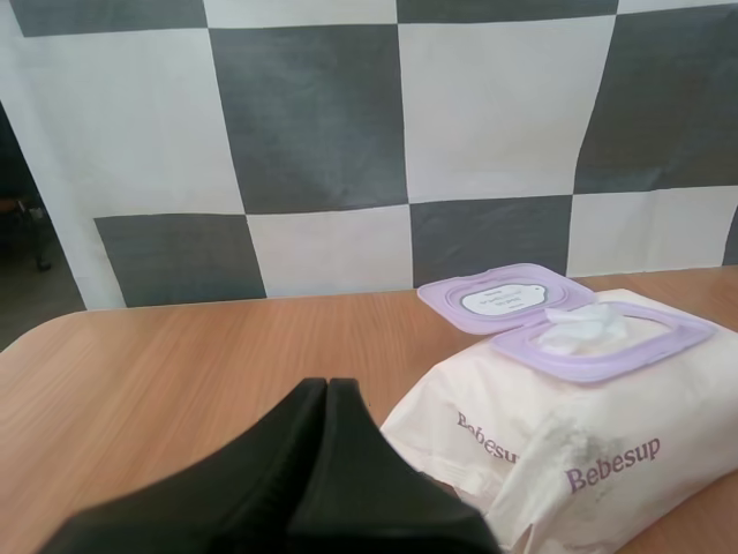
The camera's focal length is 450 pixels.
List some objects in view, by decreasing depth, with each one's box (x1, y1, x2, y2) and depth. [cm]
1. black and white checkered board: [0, 0, 738, 307]; 39.7 cm
2. white wet wipes pack: [382, 304, 738, 554]; 18.3 cm

